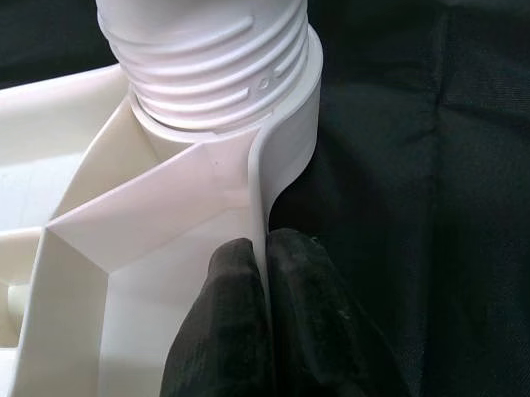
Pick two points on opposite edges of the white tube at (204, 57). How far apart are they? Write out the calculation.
True span ≈ 5.4 cm
Endpoints: (117, 57), (306, 57)
Span in the image = 306 - 117 = 189 px
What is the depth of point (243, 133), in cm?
12.4
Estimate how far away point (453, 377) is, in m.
0.110
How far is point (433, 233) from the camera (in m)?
0.129
